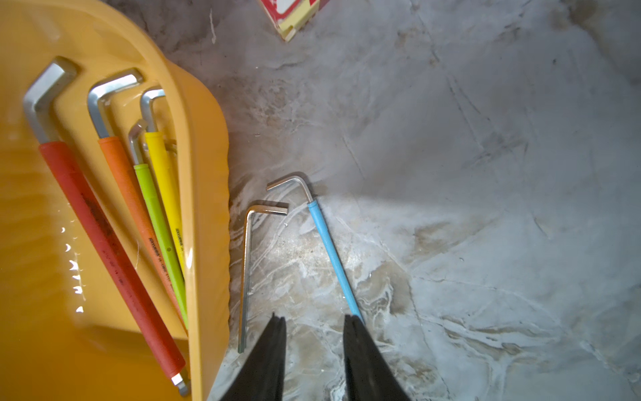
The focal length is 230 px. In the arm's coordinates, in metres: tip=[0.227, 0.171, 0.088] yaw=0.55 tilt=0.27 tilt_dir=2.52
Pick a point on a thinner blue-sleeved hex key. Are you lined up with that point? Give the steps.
Thinner blue-sleeved hex key: pixel (333, 256)
Going straight down, the gripper lands at: (328, 249)
Offset right in the picture ≈ 0.004 m
Offset up in the picture ≈ -0.005 m
Picture right, in the arm's axes = (cos(yaw), sin(yaw)) = (cos(0.55), sin(0.55)) = (0.853, 0.523)
Picture up, in the arm's axes = (-sin(yaw), cos(yaw)) = (-0.523, 0.853)
Move = offset right × picture right + offset up × picture up = 0.004 × (0.853, 0.523) + (-0.005) × (-0.523, 0.853) = (0.006, -0.002) m
Target = tip + move = (0.227, 0.171) + (0.006, -0.002) = (0.233, 0.169) m
Length of the move = √(0.006² + (-0.002)²) = 0.006 m
Lined up (within 0.02 m)? 0.006 < 0.02, so yes
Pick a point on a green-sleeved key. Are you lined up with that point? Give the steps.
Green-sleeved key: pixel (156, 222)
Going straight down, the gripper lands at: (328, 249)
Offset right in the picture ≈ -0.125 m
Offset up in the picture ≈ 0.018 m
Picture right, in the arm's axes = (cos(yaw), sin(yaw)) = (cos(0.55), sin(0.55)) = (0.853, 0.523)
Picture up, in the arm's axes = (-sin(yaw), cos(yaw)) = (-0.523, 0.853)
Move = offset right × picture right + offset up × picture up = -0.125 × (0.853, 0.523) + 0.018 × (-0.523, 0.853) = (-0.116, -0.050) m
Target = tip + move = (0.227, 0.171) + (-0.116, -0.050) = (0.111, 0.121) m
Length of the move = √((-0.116)² + (-0.050)²) = 0.126 m
Lined up (within 0.02 m)? 0.126 ≥ 0.02, so no
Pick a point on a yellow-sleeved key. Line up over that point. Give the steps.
Yellow-sleeved key: pixel (166, 180)
Going straight down, the gripper lands at: (328, 249)
Offset right in the picture ≈ -0.112 m
Offset up in the picture ≈ 0.047 m
Picture right, in the arm's axes = (cos(yaw), sin(yaw)) = (cos(0.55), sin(0.55)) = (0.853, 0.523)
Picture up, in the arm's axes = (-sin(yaw), cos(yaw)) = (-0.523, 0.853)
Move = offset right × picture right + offset up × picture up = -0.112 × (0.853, 0.523) + 0.047 × (-0.523, 0.853) = (-0.120, -0.018) m
Target = tip + move = (0.227, 0.171) + (-0.120, -0.018) = (0.107, 0.153) m
Length of the move = √((-0.120)² + (-0.018)²) = 0.121 m
Lined up to begin with (within 0.02 m)? 0.121 ≥ 0.02, so no
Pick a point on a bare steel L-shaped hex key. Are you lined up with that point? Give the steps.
Bare steel L-shaped hex key: pixel (246, 271)
Going straight down, the gripper lands at: (328, 249)
Offset right in the picture ≈ -0.065 m
Offset up in the picture ≈ -0.021 m
Picture right, in the arm's axes = (cos(yaw), sin(yaw)) = (cos(0.55), sin(0.55)) = (0.853, 0.523)
Picture up, in the arm's axes = (-sin(yaw), cos(yaw)) = (-0.523, 0.853)
Move = offset right × picture right + offset up × picture up = -0.065 × (0.853, 0.523) + (-0.021) × (-0.523, 0.853) = (-0.044, -0.052) m
Target = tip + move = (0.227, 0.171) + (-0.044, -0.052) = (0.183, 0.119) m
Length of the move = √((-0.044)² + (-0.052)²) = 0.068 m
Lined up (within 0.02 m)? 0.068 ≥ 0.02, so no
